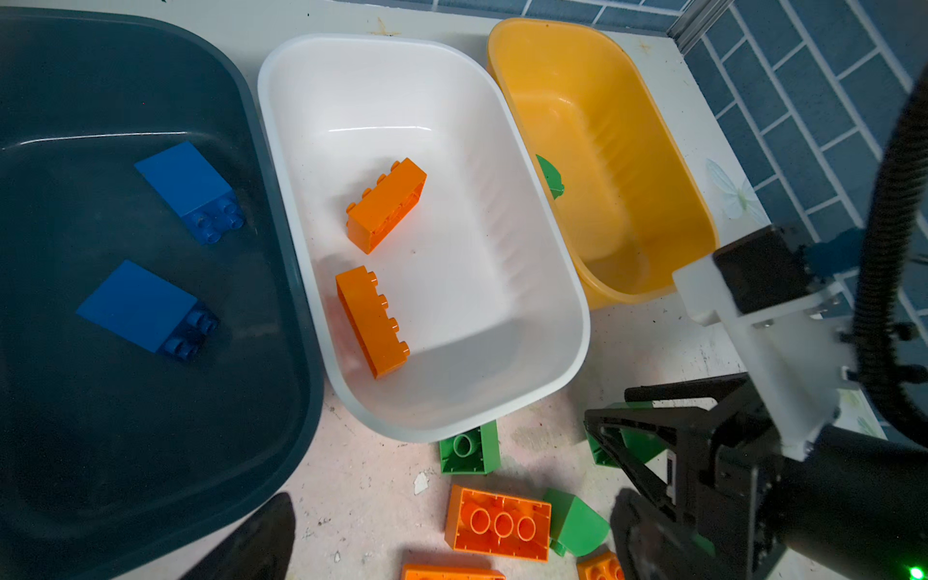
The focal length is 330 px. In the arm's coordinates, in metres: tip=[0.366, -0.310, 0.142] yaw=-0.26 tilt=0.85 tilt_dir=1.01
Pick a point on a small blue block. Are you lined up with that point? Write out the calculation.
Small blue block: at (181, 176)
Spot straight below the gripper: (383, 467)
Error right in the picture ≈ -0.130 m
Error up in the picture ≈ 0.151 m
Picture right, in the arm's axes = (cos(yaw), sin(yaw)) = (cos(-0.26), sin(-0.26)) = (0.966, -0.257)
Picture up, in the arm's axes = (-sin(yaw), cos(yaw)) = (0.257, 0.966)
Move = error right * picture right + error up * picture up = -0.130 * (0.966, -0.257) + 0.151 * (0.257, 0.966) = (-0.087, 0.179) m
New position = tip + move = (0.366, -0.310) + (-0.087, 0.179) = (0.279, -0.131) m
Length of the move = sqrt((-0.087)^2 + 0.179^2) = 0.199 m
Lined up (within 0.02 m)? 0.199 >= 0.02, so no
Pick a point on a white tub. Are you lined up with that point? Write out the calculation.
White tub: at (365, 101)
Spot straight below the gripper: (383, 467)
Error right in the picture ≈ -0.035 m
Error up in the picture ≈ 0.245 m
Picture right, in the arm's axes = (cos(yaw), sin(yaw)) = (cos(-0.26), sin(-0.26)) = (0.966, -0.257)
Picture up, in the arm's axes = (-sin(yaw), cos(yaw)) = (0.257, 0.966)
Move = error right * picture right + error up * picture up = -0.035 * (0.966, -0.257) + 0.245 * (0.257, 0.966) = (0.029, 0.246) m
New position = tip + move = (0.366, -0.310) + (0.029, 0.246) = (0.395, -0.064) m
Length of the move = sqrt(0.029^2 + 0.246^2) = 0.248 m
Lined up (within 0.02 m)? 0.248 >= 0.02, so no
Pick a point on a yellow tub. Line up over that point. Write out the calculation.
Yellow tub: at (633, 216)
Spot straight below the gripper: (383, 467)
Error right in the picture ≈ 0.223 m
Error up in the picture ≈ 0.206 m
Picture right, in the arm's axes = (cos(yaw), sin(yaw)) = (cos(-0.26), sin(-0.26)) = (0.966, -0.257)
Picture up, in the arm's axes = (-sin(yaw), cos(yaw)) = (0.257, 0.966)
Move = error right * picture right + error up * picture up = 0.223 * (0.966, -0.257) + 0.206 * (0.257, 0.966) = (0.268, 0.142) m
New position = tip + move = (0.366, -0.310) + (0.268, 0.142) = (0.634, -0.168) m
Length of the move = sqrt(0.268^2 + 0.142^2) = 0.303 m
Lined up before moving (within 0.02 m)? 0.303 >= 0.02, so no
